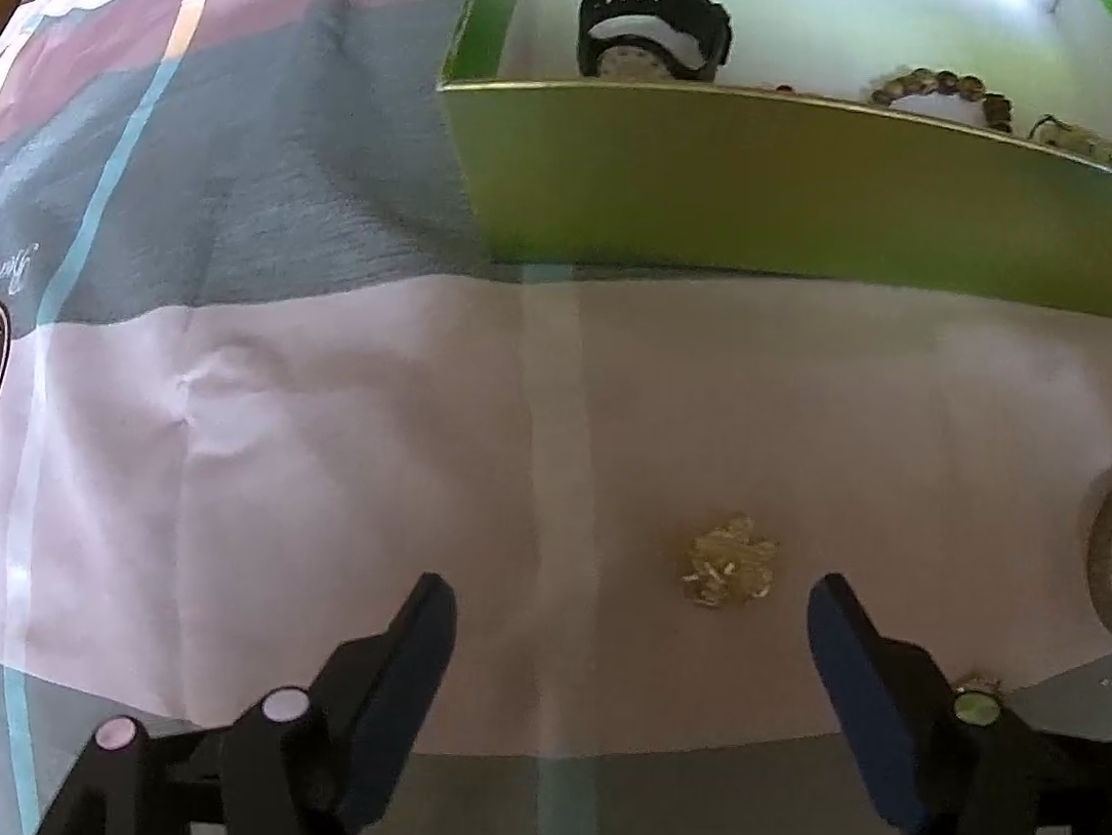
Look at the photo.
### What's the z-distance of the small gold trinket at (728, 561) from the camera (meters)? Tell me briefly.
0.141 metres, roughly.

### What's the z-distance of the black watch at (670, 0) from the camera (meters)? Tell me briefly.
0.197 metres, roughly.

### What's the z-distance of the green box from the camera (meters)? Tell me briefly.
0.135 metres, roughly.

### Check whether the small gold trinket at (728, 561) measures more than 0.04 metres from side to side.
no

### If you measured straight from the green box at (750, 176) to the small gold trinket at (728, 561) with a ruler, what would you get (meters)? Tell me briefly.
My estimate is 0.088 metres.

